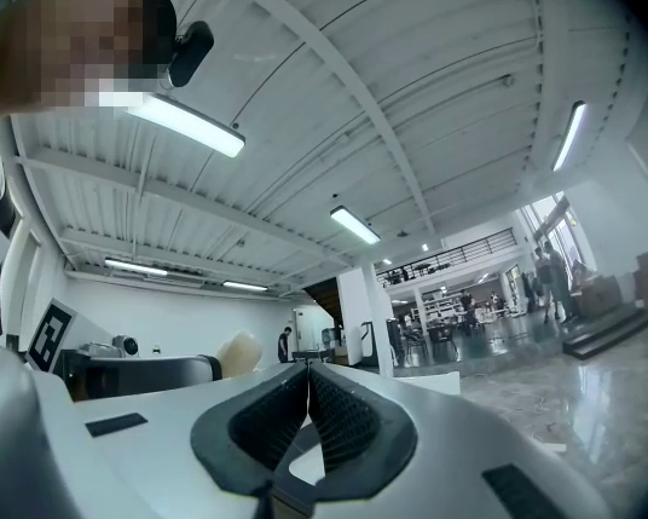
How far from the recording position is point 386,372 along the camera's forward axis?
311.5 cm

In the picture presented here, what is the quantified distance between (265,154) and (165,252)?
2.627 meters

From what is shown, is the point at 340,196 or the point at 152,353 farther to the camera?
the point at 152,353

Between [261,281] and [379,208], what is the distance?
122.13 inches

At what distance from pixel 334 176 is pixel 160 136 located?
1744 millimetres

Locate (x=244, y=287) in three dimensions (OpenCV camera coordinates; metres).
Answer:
(-1.861, 0.647, 4.006)

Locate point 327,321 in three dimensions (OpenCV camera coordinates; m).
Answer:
(0.113, 1.938, 5.536)

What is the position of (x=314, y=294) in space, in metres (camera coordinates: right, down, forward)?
(-0.254, 1.007, 5.149)

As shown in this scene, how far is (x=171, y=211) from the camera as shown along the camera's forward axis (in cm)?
184.7

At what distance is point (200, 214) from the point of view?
2060 millimetres

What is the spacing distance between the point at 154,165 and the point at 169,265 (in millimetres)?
2735

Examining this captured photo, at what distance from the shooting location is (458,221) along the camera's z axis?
3.060m

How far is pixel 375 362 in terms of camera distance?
359.3 cm

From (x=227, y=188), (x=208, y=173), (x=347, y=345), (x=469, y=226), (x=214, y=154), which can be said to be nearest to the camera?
(x=214, y=154)

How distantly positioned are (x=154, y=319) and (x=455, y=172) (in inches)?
240.59

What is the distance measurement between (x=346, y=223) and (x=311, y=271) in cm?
253.1

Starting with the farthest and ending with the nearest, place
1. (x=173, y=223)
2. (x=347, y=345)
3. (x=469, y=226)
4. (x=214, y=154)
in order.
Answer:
1. (x=347, y=345)
2. (x=469, y=226)
3. (x=173, y=223)
4. (x=214, y=154)

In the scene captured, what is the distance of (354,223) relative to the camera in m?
2.338

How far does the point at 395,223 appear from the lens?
3104mm

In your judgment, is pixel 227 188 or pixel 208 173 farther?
pixel 227 188

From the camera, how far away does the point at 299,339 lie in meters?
4.809

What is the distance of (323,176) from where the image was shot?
1938mm

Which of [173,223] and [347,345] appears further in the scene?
[347,345]
